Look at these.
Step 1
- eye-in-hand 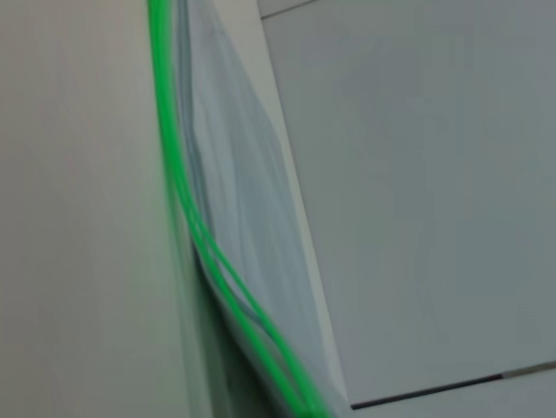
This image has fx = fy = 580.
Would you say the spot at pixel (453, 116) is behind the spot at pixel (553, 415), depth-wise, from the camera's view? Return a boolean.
True

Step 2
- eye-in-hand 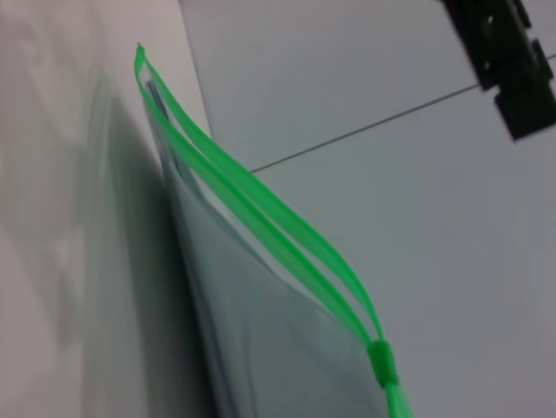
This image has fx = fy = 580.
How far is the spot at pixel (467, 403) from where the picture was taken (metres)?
0.466 m.

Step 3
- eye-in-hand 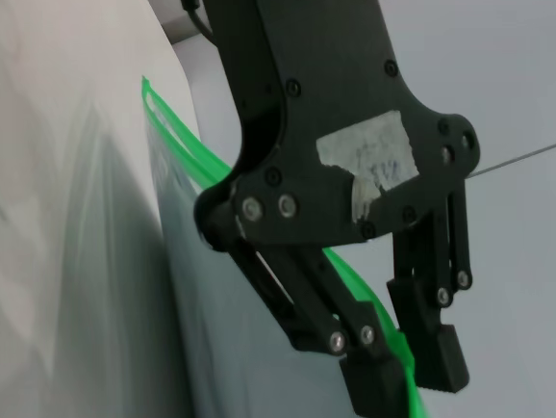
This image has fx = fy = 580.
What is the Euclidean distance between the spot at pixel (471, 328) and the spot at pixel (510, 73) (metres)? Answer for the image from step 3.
0.283 m.

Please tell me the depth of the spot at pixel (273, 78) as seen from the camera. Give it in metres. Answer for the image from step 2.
0.633 m.

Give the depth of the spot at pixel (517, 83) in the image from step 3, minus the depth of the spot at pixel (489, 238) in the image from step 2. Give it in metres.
0.102 m.

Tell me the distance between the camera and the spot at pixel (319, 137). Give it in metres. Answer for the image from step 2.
0.593 m.

